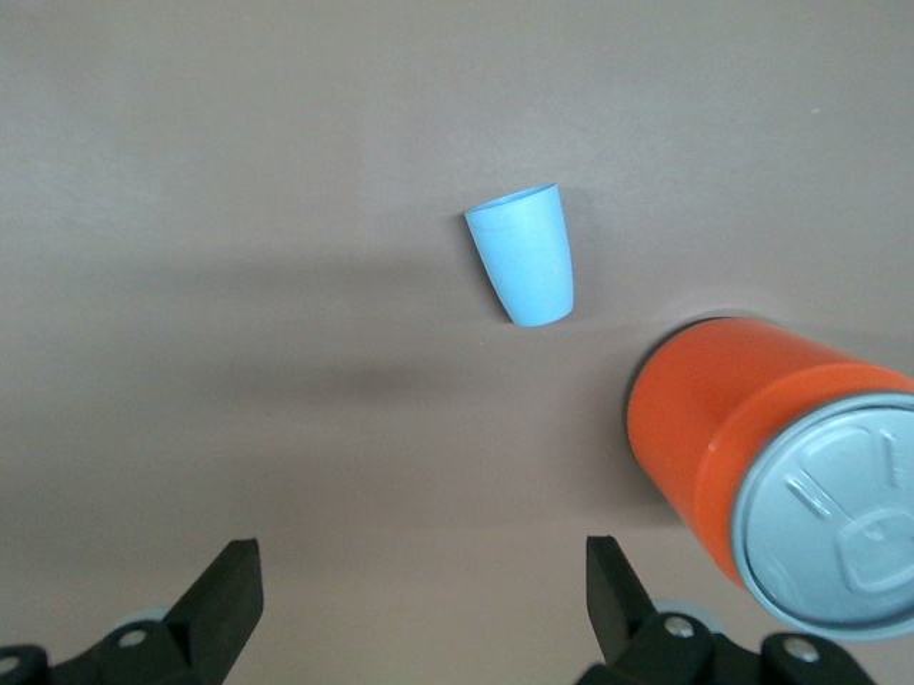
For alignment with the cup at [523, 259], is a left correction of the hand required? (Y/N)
N
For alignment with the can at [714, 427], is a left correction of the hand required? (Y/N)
N
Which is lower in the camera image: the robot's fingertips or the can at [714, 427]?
the robot's fingertips
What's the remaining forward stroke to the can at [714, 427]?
approx. 19.6 centimeters
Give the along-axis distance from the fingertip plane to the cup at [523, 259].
approx. 28.2 centimeters
